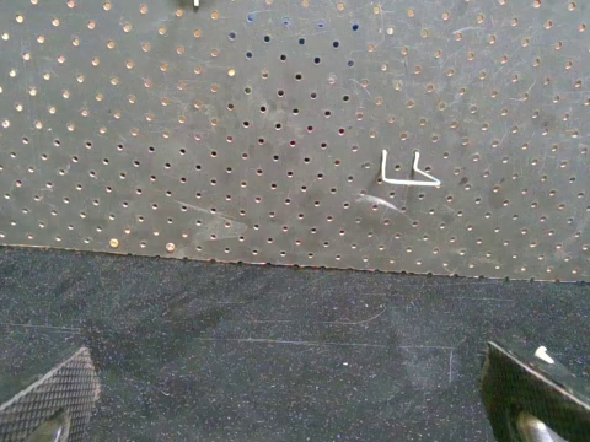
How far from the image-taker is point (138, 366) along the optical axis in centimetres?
26.8

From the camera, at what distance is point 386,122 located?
328mm

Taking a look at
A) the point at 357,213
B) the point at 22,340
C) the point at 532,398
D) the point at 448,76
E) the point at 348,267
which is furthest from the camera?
the point at 348,267

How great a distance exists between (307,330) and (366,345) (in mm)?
46

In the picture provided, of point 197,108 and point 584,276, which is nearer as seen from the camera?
point 197,108

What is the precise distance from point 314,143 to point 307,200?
5.2 centimetres

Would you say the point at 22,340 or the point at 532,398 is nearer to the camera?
the point at 532,398

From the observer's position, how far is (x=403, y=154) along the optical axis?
0.340 metres

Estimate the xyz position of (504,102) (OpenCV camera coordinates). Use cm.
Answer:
(16.8, -9.5, 32.5)

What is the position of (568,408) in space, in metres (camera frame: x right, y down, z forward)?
(0.045, 0.031, 0.067)

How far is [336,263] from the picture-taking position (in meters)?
0.384

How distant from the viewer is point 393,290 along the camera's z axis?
366 millimetres

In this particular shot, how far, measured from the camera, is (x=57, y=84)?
30.5 centimetres

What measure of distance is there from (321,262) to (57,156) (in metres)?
0.252

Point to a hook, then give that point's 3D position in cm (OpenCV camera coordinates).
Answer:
(406,182), at (9.5, -3.3, 34.6)

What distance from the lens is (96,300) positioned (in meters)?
0.316

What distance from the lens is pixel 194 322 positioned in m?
0.308

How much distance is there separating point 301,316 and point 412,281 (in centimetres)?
11.9
